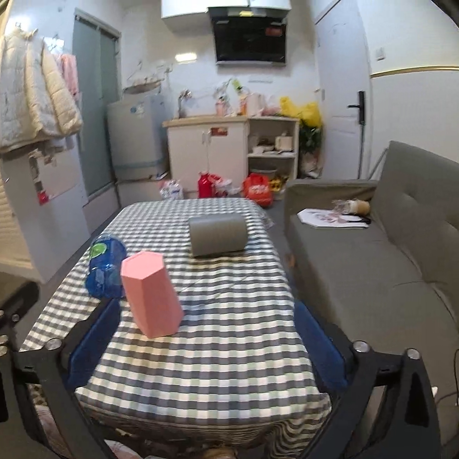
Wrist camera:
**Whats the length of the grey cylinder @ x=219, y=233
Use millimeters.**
The length of the grey cylinder @ x=219, y=233 is about 99 millimeters.

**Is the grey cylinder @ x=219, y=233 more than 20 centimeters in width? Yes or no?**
no

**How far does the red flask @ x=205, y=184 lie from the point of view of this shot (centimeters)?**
The red flask @ x=205, y=184 sits 164.7 centimeters from the camera.

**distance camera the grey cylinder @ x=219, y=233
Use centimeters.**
In camera coordinates, the grey cylinder @ x=219, y=233 has a depth of 36.9 centimeters.

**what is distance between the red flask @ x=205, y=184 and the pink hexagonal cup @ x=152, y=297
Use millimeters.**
distance from the red flask @ x=205, y=184 to the pink hexagonal cup @ x=152, y=297 is roughly 1502 millimeters

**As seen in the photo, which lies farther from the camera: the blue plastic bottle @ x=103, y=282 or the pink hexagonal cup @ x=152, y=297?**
Of the blue plastic bottle @ x=103, y=282 and the pink hexagonal cup @ x=152, y=297, the one with the larger depth is the blue plastic bottle.

